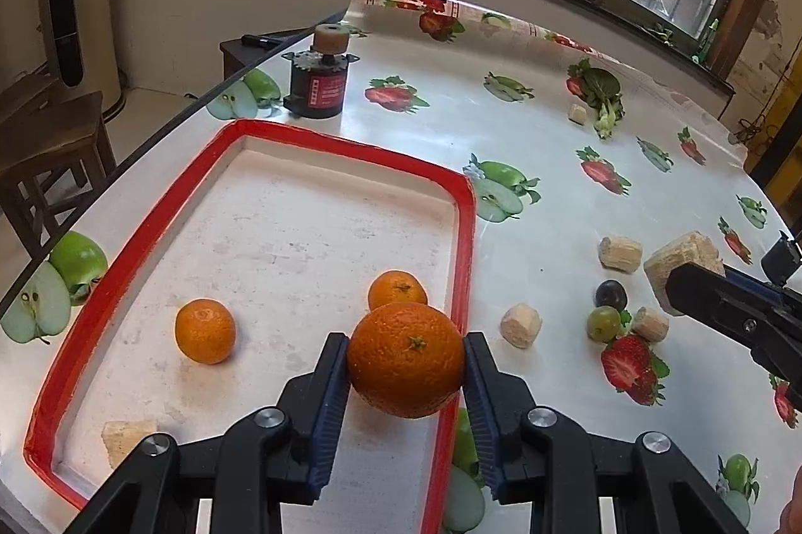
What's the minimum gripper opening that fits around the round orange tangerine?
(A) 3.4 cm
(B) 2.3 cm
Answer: (A)
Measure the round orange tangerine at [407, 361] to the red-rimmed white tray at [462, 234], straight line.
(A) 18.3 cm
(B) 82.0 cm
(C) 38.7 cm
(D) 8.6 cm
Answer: (A)
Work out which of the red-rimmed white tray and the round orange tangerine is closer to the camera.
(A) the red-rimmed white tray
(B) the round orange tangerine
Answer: (B)
